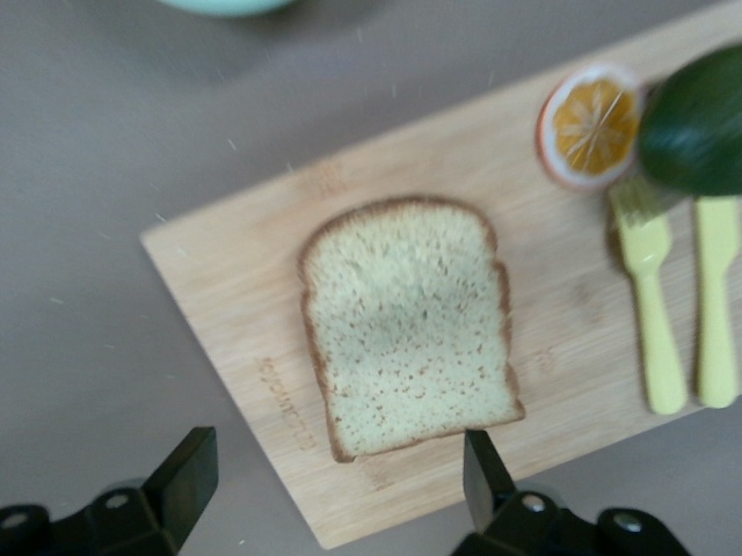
Query: Would nudging the bread at x=406, y=309 rightward in the camera's view give it more room from the orange slice at x=588, y=121?
Result: No
Query: Measuring distance in pixels from the image's bottom edge, which of the orange slice at x=588, y=121 or the bread at x=406, y=309 is closer?
Result: The bread
